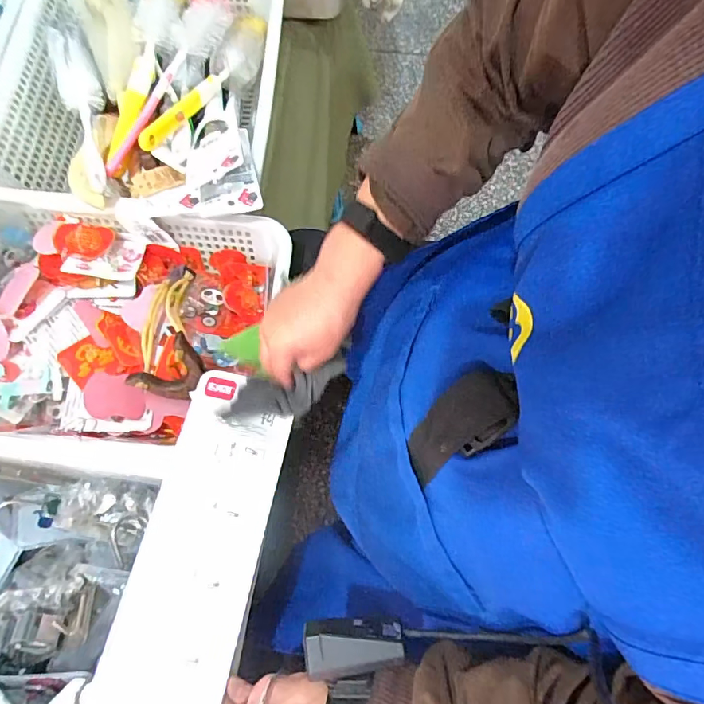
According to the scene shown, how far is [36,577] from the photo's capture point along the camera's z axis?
44.5 cm

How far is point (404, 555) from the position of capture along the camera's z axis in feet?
1.195

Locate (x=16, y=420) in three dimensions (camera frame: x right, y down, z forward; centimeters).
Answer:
(-36.7, 7.5, 50.7)

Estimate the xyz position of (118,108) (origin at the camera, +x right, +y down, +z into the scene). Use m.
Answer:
(-0.316, -0.329, 0.644)

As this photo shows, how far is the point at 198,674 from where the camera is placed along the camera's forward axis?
1.197 ft

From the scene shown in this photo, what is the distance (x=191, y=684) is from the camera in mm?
362

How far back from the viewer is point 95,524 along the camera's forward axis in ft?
1.559

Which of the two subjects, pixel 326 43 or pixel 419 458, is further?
pixel 326 43

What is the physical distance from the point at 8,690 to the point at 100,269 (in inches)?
16.75

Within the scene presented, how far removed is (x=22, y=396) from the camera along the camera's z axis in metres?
0.509

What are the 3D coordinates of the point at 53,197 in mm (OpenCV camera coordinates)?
(-351, -181, 556)

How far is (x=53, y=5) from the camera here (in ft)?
2.301

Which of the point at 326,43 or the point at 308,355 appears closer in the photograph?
the point at 308,355

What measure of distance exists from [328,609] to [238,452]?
0.181 meters

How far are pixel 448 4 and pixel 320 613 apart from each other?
1.729m

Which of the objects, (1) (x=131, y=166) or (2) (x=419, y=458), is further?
(1) (x=131, y=166)

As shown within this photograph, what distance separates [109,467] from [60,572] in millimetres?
112

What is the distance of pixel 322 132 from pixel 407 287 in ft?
2.901

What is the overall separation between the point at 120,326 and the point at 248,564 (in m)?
0.329

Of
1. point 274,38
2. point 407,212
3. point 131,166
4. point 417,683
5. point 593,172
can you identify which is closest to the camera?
point 593,172

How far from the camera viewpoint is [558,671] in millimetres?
275

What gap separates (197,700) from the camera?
1.175 feet

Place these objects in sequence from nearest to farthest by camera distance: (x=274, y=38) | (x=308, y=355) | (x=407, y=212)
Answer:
(x=407, y=212)
(x=308, y=355)
(x=274, y=38)
